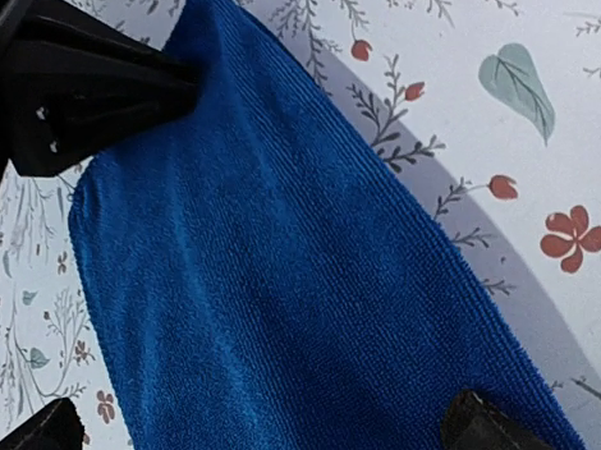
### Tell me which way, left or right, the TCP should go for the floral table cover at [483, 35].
right

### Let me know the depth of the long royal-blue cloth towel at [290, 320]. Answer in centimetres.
roughly 13.1 cm

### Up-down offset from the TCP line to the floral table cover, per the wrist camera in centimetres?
up 8.4 cm

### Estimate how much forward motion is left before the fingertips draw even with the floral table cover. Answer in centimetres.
roughly 6.4 cm

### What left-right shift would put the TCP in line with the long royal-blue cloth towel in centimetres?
right 0.9 cm

